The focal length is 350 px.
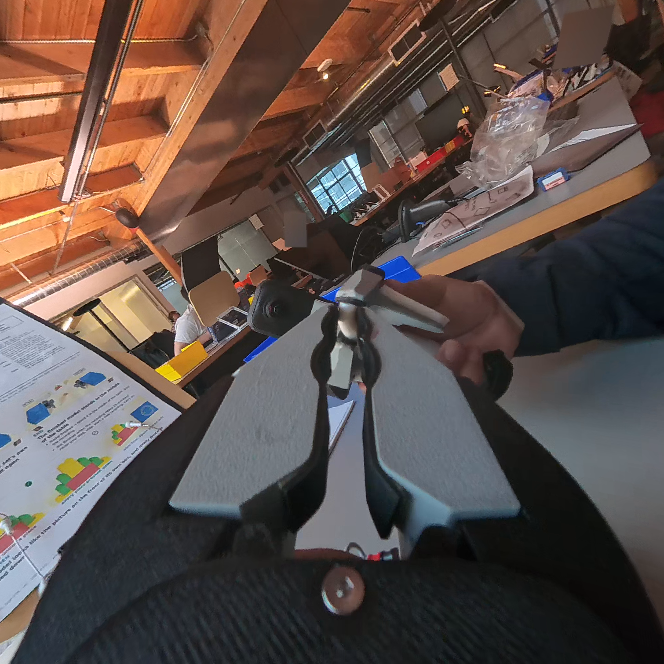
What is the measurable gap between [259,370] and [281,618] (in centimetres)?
6.0

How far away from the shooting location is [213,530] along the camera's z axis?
6.1cm

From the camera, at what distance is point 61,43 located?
10.914 feet

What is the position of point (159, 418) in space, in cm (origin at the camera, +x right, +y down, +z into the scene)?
(-26.1, 13.5, 55.3)

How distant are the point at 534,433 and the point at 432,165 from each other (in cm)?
487.0

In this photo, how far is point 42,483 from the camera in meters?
0.45

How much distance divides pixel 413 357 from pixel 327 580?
6.3 cm

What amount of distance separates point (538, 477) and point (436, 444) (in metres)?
0.02

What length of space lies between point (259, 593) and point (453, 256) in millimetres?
577

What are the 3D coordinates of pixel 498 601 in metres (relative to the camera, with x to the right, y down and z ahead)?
(0.023, 0.037, 0.046)

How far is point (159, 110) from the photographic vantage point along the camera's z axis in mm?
5172

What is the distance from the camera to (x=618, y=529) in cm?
17.3

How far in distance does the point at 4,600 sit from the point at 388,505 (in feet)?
1.71

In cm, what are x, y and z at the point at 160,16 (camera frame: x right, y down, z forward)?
(-167.9, -312.8, 372.3)

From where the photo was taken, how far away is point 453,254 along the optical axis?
0.56m

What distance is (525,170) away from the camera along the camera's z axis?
639mm

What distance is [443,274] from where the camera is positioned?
592 mm

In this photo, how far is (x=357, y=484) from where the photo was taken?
12.97 inches
